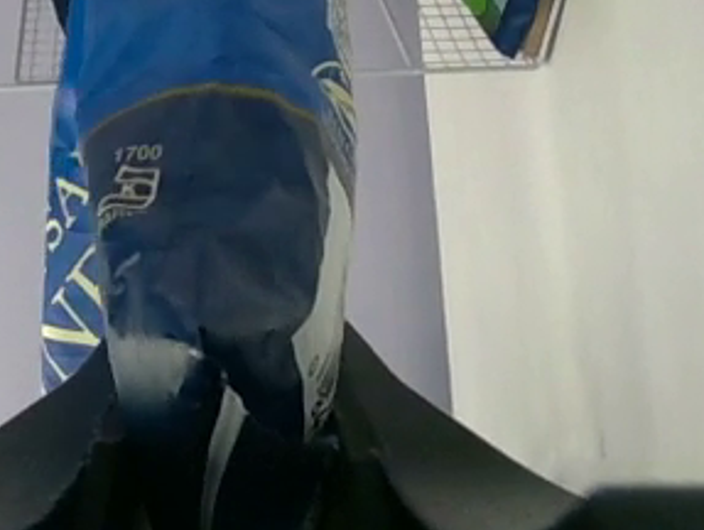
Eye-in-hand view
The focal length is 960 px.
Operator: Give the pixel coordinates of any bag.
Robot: (199, 138)
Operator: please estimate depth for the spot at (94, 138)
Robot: 0.106m.
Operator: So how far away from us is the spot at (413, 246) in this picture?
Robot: 0.870m.
